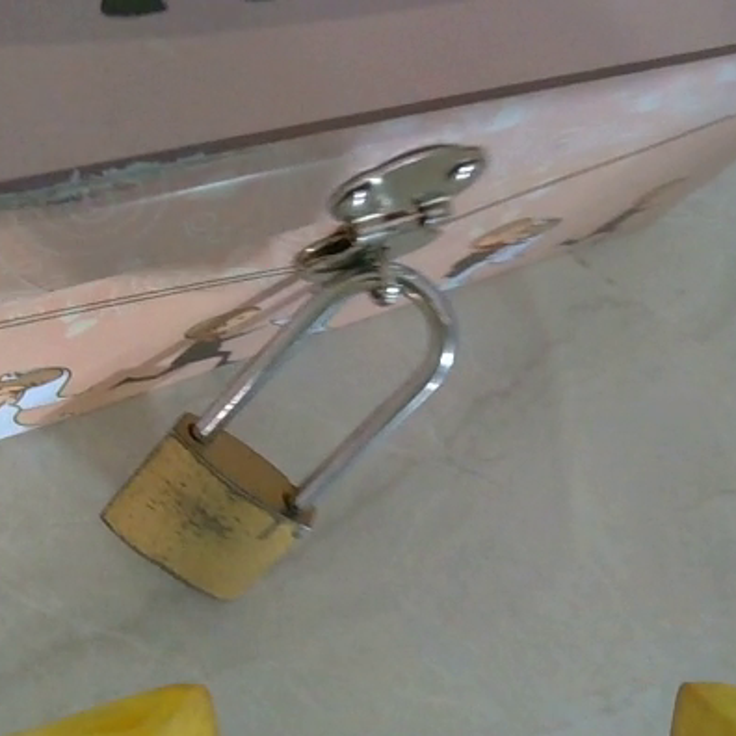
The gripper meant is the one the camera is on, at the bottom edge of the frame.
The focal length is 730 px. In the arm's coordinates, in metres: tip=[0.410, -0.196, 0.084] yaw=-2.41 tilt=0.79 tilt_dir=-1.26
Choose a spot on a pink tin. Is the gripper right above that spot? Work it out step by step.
Pink tin: pixel (78, 112)
Going straight down, the gripper lands at: (322, 692)
Error right in the image ≈ -0.048 m
Error up in the image ≈ 0.060 m
Image right, in the arm's axes = (cos(yaw), sin(yaw)) = (cos(-2.41), sin(-2.41)) = (-0.744, -0.668)
Image up, in the arm's axes = (-sin(yaw), cos(yaw)) = (0.668, -0.744)
Move = error right * image right + error up * image up = -0.048 * (-0.744, -0.668) + 0.060 * (0.668, -0.744) = (0.076, -0.013) m
New position = tip + move = (0.410, -0.196) + (0.076, -0.013) = (0.486, -0.209) m
Length of the move = sqrt(0.076^2 + (-0.013)^2) = 0.077 m
Lined up (within 0.02 m)? 0.077 >= 0.02, so no
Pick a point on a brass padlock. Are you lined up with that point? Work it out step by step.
Brass padlock: pixel (209, 508)
Going straight down, the gripper lands at: (322, 692)
Error right in the image ≈ -0.027 m
Error up in the image ≈ 0.034 m
Image right, in the arm's axes = (cos(yaw), sin(yaw)) = (cos(-2.41), sin(-2.41)) = (-0.744, -0.668)
Image up, in the arm's axes = (-sin(yaw), cos(yaw)) = (0.668, -0.744)
Move = error right * image right + error up * image up = -0.027 * (-0.744, -0.668) + 0.034 * (0.668, -0.744) = (0.043, -0.007) m
New position = tip + move = (0.410, -0.196) + (0.043, -0.007) = (0.453, -0.203) m
Length of the move = sqrt(0.043^2 + (-0.007)^2) = 0.044 m
Lined up (within 0.02 m)? 0.044 >= 0.02, so no
